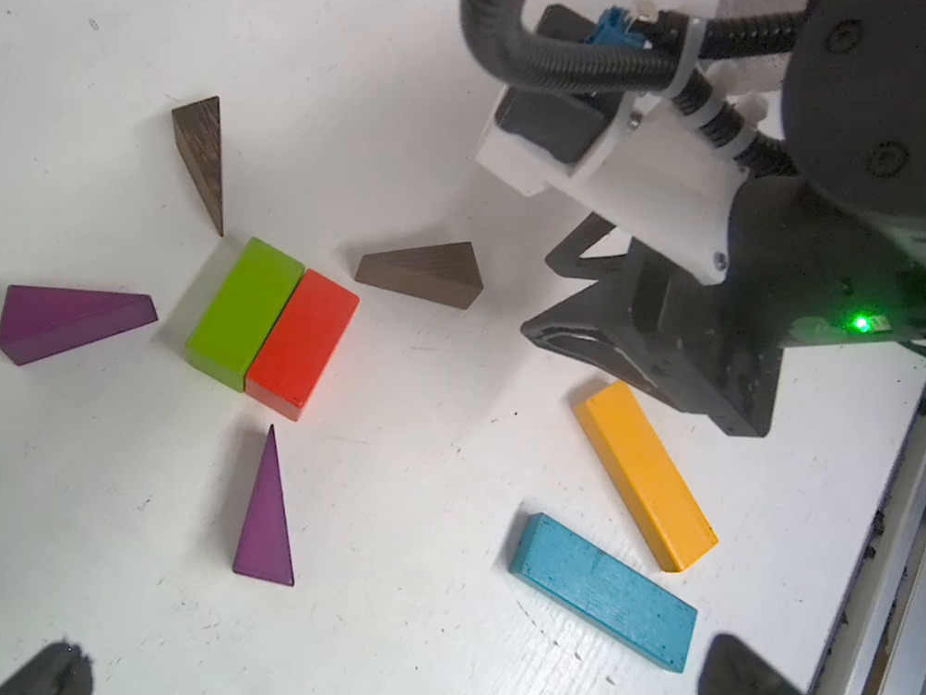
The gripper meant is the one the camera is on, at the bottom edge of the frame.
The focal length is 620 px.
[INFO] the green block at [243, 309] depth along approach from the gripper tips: 20cm.
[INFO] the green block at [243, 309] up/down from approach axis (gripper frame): Down: 4cm.
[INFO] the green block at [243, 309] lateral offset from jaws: Left: 7cm.
